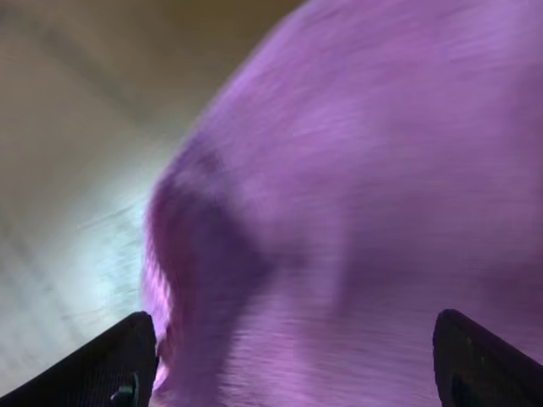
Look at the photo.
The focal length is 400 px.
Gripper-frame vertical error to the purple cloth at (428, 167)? up: 0.025 m
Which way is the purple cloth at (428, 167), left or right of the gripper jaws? right
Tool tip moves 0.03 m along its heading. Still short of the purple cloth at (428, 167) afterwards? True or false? true
